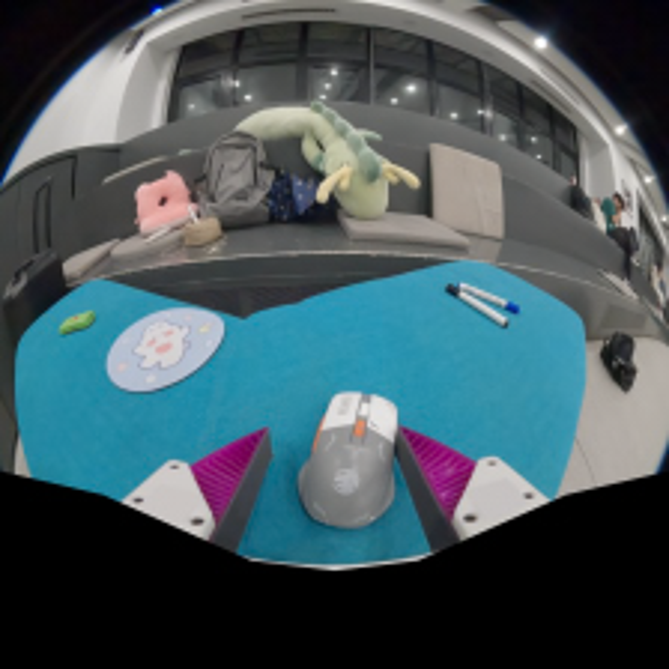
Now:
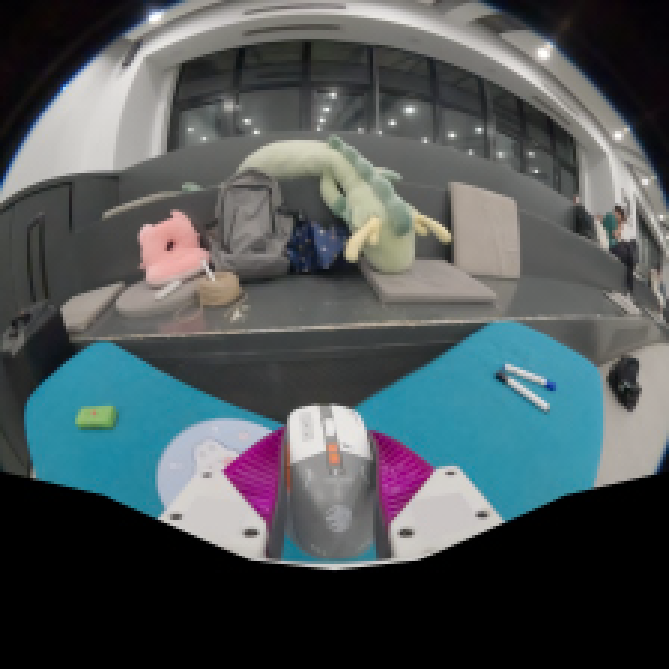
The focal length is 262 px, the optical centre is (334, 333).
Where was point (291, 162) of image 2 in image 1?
[276, 125]
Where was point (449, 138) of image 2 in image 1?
[444, 114]
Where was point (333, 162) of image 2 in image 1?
[313, 123]
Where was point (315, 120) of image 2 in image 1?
[312, 95]
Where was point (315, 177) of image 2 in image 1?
[297, 137]
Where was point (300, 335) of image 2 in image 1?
[265, 261]
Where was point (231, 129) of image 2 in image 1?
[228, 102]
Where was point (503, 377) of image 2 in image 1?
[455, 291]
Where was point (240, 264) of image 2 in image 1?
[223, 211]
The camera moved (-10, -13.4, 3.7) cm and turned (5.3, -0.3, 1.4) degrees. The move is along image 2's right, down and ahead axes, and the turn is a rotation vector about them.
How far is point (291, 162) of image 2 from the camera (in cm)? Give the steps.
Same point in image 1: (276, 125)
Lens distortion: too large to triangulate
Depth by eye ≈ 95.0 cm
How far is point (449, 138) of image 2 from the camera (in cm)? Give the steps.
Same point in image 1: (444, 114)
Lens distortion: too large to triangulate
Depth by eye ≈ 212.6 cm
